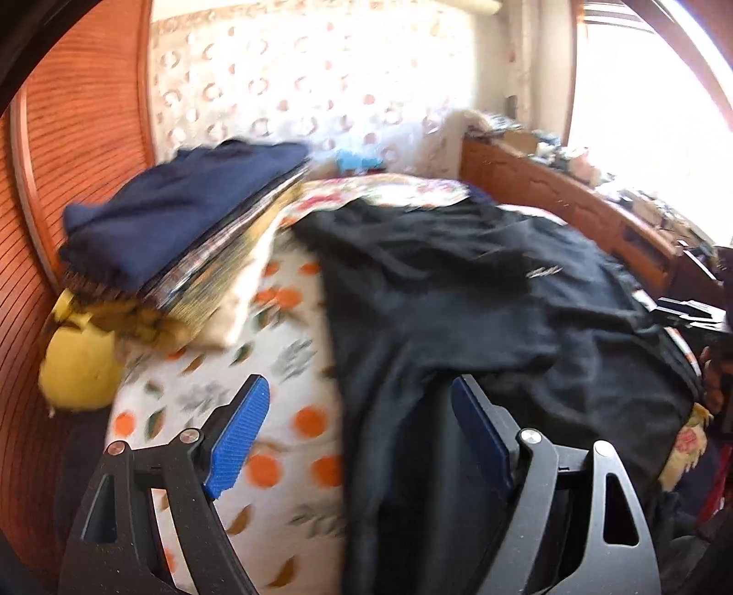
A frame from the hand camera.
- The spot at [320, 133] closer than the spot at [387, 244]?
A. No
B. Yes
- A
- How far does the camera sit from the spot at [366, 73]?
A. 1.47 meters
B. 2.90 meters
- A
- Compare the depth of the spot at [290, 328] and the spot at [306, 275]. Which is farther?
A. the spot at [306, 275]
B. the spot at [290, 328]
- A
- Range to the spot at [541, 174]?
A. 2.38 meters
B. 1.31 meters
- B
- Depth to the spot at [526, 162], please.
A. 3.09 meters
B. 1.40 meters
- B
- How far apart are the spot at [541, 174] and the spot at [366, 73] in real space, point to point?
A. 1.35 meters
B. 0.91 meters
- A
